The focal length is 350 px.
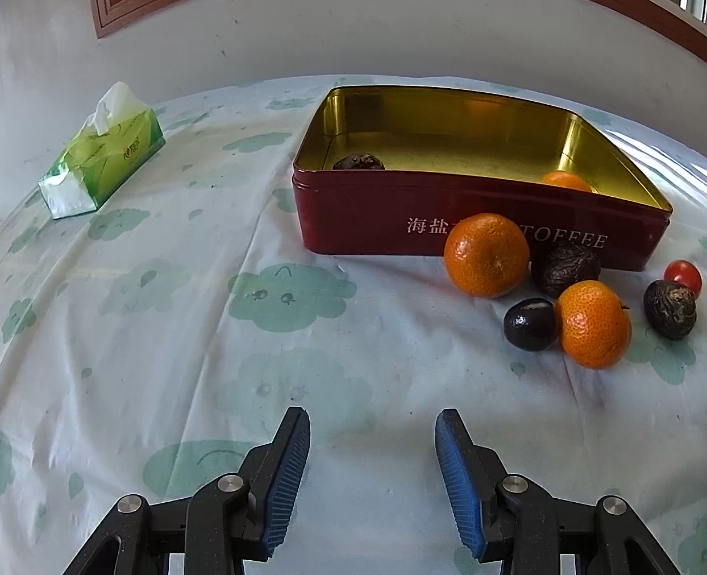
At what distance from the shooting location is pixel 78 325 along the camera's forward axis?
17.2 centimetres

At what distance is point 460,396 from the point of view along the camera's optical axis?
0.435 ft

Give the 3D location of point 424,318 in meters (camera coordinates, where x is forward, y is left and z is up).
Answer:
(0.161, -0.033, -0.014)

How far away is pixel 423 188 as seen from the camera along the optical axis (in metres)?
0.161

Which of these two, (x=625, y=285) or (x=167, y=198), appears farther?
(x=167, y=198)

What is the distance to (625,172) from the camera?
198 mm

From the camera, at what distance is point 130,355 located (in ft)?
0.508

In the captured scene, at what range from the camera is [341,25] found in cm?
52.3

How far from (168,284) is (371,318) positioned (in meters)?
0.123

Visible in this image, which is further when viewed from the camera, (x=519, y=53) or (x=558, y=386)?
(x=519, y=53)

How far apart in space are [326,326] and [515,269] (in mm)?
92

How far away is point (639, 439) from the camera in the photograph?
10.7 cm

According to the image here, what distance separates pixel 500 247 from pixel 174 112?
543 mm

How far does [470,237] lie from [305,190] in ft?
0.270

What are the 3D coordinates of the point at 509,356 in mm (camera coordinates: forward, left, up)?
(143, -70, -30)

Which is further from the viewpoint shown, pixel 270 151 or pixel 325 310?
pixel 270 151

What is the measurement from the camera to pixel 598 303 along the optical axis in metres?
0.119

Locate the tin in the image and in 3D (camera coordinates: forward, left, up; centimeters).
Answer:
[378,215], at (17.5, -1.3, 3.6)
